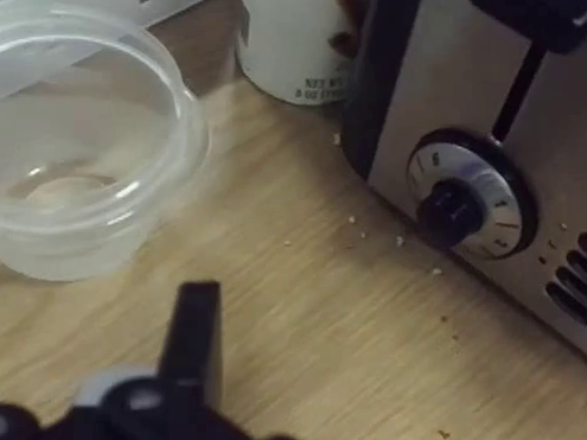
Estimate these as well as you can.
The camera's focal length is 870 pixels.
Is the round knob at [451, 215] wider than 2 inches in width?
No.
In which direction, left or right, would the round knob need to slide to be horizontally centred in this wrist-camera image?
Left.
